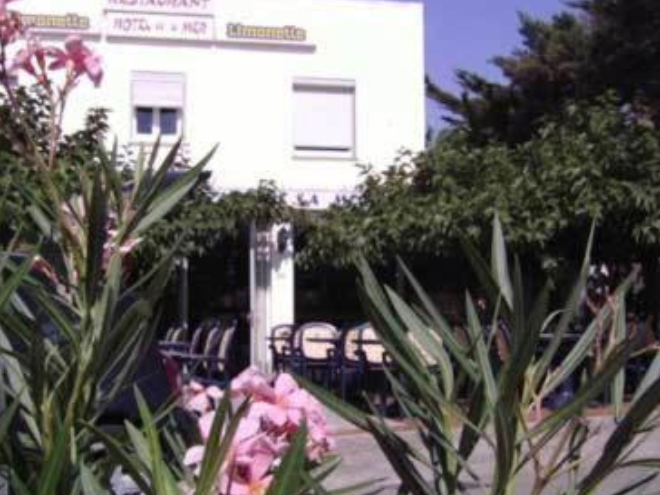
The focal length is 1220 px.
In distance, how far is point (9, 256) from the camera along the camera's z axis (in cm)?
201

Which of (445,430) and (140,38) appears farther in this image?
(140,38)

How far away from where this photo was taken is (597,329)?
1915mm

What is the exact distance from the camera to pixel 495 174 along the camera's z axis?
15.1 metres

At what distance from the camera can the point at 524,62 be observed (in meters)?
33.1

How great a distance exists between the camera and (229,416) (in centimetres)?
152

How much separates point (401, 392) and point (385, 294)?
158 mm

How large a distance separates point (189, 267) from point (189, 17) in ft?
14.5

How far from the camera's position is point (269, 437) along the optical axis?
5.33 feet

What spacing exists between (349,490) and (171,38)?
65.3 ft

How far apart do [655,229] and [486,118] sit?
72.0 feet

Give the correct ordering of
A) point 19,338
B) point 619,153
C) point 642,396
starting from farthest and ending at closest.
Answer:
point 619,153 > point 19,338 > point 642,396

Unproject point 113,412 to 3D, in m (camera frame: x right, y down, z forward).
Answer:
(-0.67, 0.51, 3.76)

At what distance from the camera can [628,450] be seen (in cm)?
179

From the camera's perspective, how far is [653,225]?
522 inches

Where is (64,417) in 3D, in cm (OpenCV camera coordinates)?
(-40, 25, 183)

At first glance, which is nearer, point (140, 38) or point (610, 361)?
point (610, 361)

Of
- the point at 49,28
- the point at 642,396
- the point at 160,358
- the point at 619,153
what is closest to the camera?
the point at 642,396

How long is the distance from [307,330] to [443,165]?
2816 mm

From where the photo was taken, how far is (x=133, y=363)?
77.7 inches

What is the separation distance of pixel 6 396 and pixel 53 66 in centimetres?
63

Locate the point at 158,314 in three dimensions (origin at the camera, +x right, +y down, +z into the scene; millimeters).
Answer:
(-306, 120, 2181)

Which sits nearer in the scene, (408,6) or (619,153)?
(619,153)
